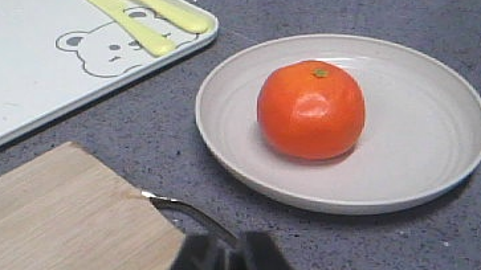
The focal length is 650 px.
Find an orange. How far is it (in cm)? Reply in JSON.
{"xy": [312, 107], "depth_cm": 41.1}
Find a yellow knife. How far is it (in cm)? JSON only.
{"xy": [155, 44], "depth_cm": 55.8}
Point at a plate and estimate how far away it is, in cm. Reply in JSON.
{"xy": [424, 140], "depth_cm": 45.5}
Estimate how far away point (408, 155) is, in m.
0.445
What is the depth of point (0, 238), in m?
0.369
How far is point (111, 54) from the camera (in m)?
0.556
